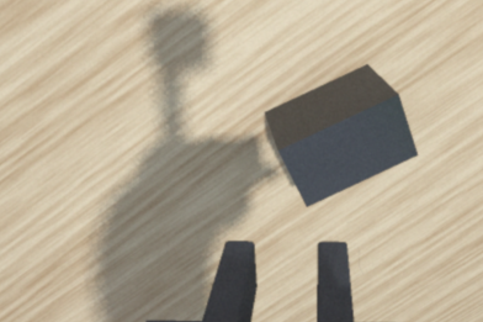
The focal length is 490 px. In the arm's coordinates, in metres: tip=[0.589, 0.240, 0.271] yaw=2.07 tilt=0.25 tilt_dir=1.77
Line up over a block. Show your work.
Block: pixel (341, 133)
Where the gripper would land: (228, 52)
Gap right in the picture ≈ 0.067 m
Gap up in the picture ≈ -0.041 m
Picture right, in the arm's axes = (cos(yaw), sin(yaw)) = (cos(2.07), sin(2.07)) = (-0.479, 0.878)
Picture up, in the arm's axes = (-sin(yaw), cos(yaw)) = (-0.878, -0.479)
Move = gap right × picture right + gap up × picture up = 0.067 × (-0.479, 0.878) + (-0.041) × (-0.878, -0.479) = (0.004, 0.078) m
New position = tip + move = (0.589, 0.240) + (0.004, 0.078) = (0.593, 0.318) m
Length of the move = √(0.004² + 0.078²) = 0.078 m
Lined up already (within 0.02 m)? 0.078 ≥ 0.02, so no
